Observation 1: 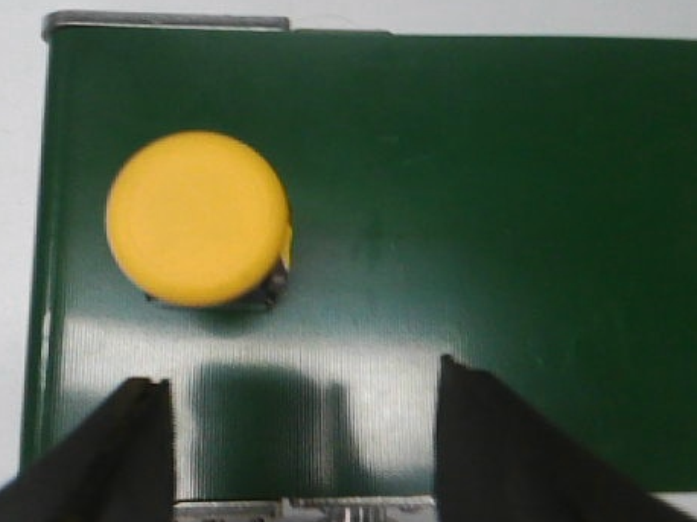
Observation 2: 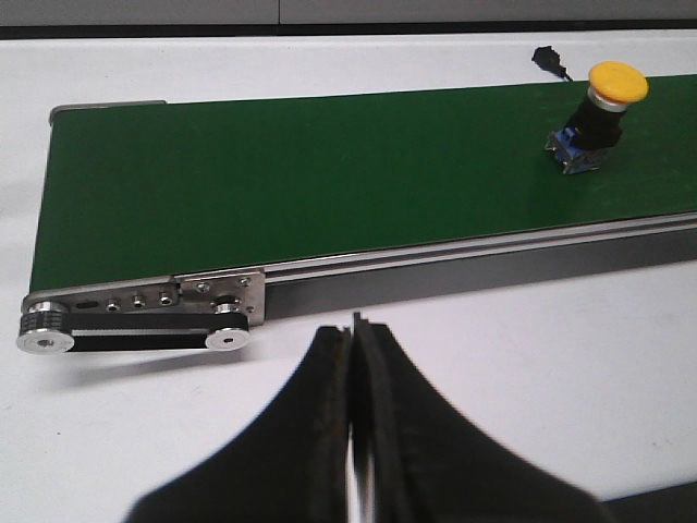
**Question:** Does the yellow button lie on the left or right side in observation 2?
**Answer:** right

